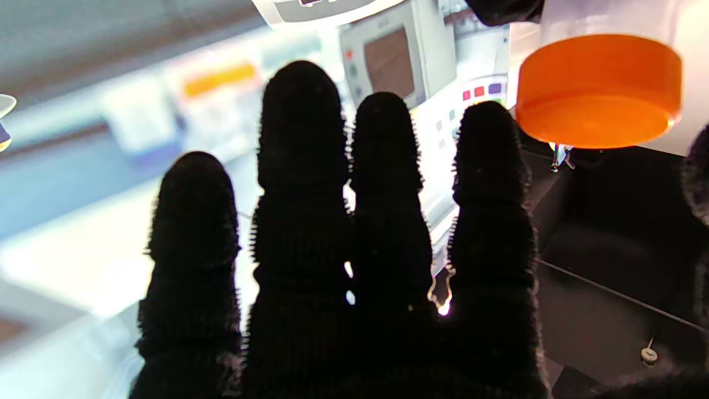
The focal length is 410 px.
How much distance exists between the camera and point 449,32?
1109mm

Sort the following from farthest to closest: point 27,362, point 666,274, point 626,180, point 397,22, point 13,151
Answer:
point 626,180
point 666,274
point 397,22
point 27,362
point 13,151

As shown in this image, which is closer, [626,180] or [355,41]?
[355,41]

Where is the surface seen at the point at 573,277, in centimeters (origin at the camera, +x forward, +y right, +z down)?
(306.3, 169.3, 60.3)

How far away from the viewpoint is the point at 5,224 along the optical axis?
484mm

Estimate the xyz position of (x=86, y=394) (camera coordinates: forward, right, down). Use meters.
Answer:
(0.590, -0.364, 0.265)

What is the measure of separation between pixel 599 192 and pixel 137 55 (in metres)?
3.750

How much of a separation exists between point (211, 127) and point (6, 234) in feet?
0.882

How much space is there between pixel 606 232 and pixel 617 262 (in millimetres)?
281

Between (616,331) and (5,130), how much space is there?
3.335 metres

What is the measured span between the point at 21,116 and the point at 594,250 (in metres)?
3.527

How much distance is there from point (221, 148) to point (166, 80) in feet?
0.403

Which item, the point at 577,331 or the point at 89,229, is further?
the point at 577,331

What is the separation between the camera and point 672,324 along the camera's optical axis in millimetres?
2640

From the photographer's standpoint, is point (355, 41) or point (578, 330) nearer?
point (355, 41)

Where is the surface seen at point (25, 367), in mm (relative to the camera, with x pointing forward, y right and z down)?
(532, -402, 205)

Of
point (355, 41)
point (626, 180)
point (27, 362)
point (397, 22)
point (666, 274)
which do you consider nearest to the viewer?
point (27, 362)

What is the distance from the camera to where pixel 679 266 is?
2.837m

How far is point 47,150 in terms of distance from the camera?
493 mm

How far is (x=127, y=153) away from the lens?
1.809 ft

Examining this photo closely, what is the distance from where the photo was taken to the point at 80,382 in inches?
22.84

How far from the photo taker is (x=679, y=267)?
9.309 ft

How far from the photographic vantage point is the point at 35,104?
18.69 inches
